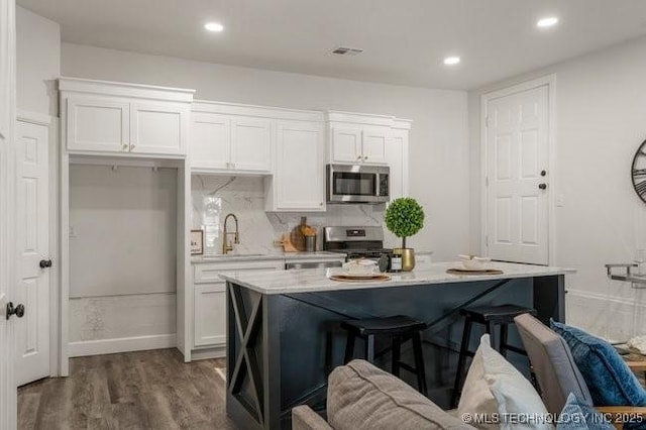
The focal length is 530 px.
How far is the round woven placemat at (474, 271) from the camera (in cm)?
353.1
